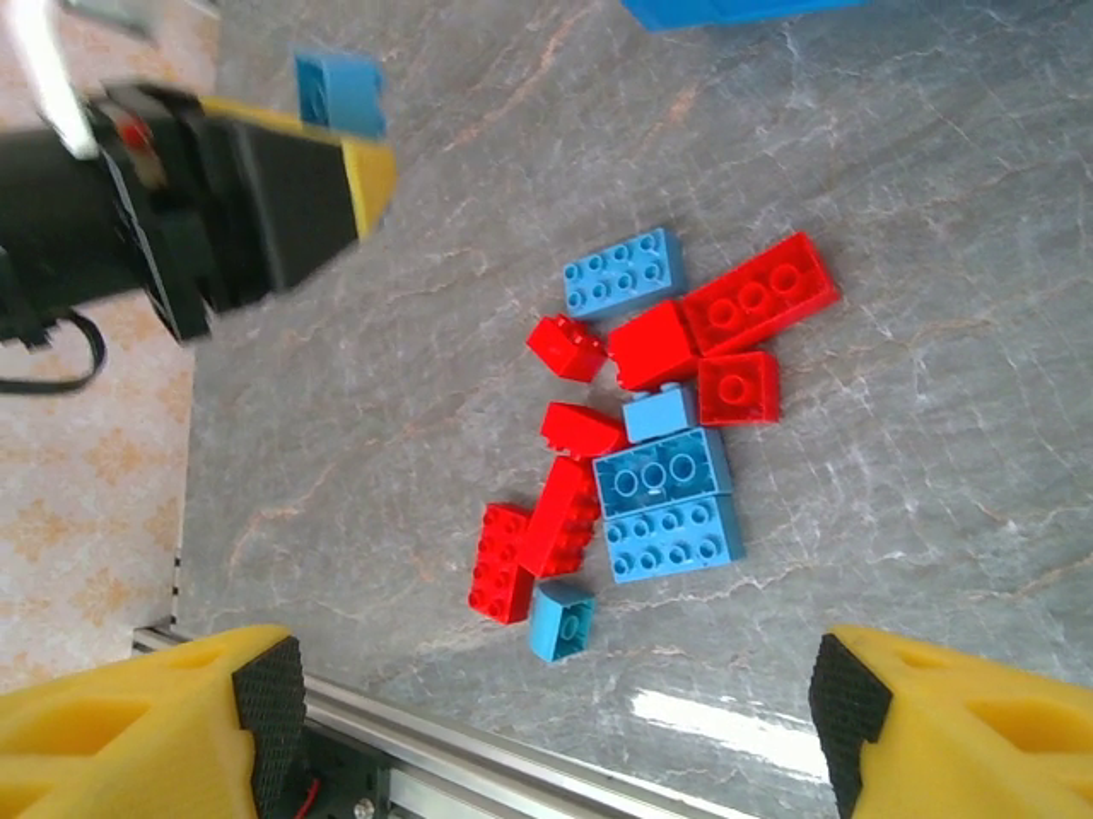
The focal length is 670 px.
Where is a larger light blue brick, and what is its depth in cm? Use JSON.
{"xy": [677, 468], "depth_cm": 32.3}
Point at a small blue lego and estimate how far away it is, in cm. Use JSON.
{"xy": [636, 273], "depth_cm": 34.8}
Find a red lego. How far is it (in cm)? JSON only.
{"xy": [783, 285], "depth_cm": 30.3}
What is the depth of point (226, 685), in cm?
7.4
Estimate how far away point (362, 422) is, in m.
0.501
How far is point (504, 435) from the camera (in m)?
0.416
